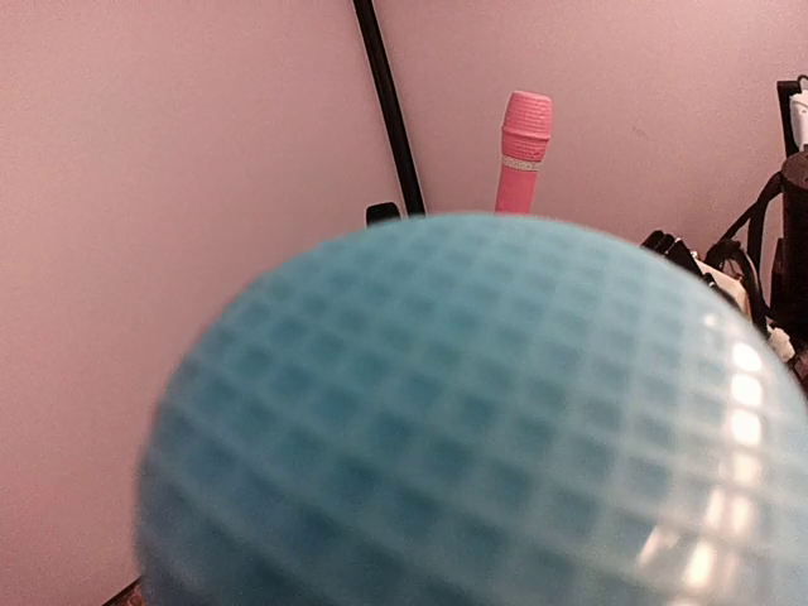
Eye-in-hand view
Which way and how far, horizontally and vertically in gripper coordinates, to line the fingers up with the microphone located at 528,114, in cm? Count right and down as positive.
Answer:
[11.2, -10.1]
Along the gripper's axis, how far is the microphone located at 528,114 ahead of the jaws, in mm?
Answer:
313
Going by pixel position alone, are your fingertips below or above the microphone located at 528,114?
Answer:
below
